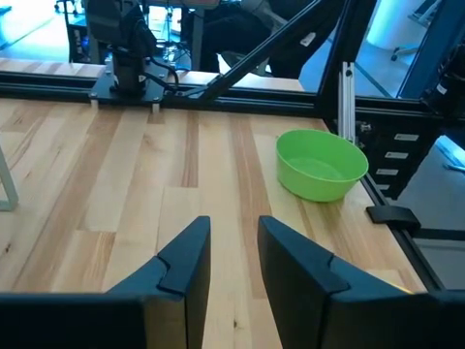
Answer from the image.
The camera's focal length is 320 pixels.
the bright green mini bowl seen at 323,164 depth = 46 cm.
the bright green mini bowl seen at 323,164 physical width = 12 cm.
